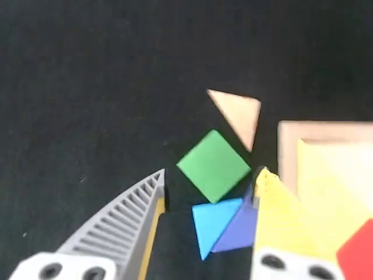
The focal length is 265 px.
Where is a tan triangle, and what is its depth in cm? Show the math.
Pixel: (239, 114)
Edge pixels: (227, 121), (257, 100)
Span in pixels = sqrt((257 - 227)**2 + (121 - 100)**2) = 37 px
Real span ~ 2.5 cm
Depth = focal length * real span / span in pixels = 265 * 2.5 / 37 = 17.9 cm
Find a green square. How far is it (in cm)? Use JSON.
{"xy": [214, 166], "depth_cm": 17.6}
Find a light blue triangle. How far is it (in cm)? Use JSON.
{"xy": [211, 224], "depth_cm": 17.7}
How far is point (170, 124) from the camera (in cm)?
18.2
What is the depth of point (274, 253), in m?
0.08
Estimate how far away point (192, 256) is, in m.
0.18
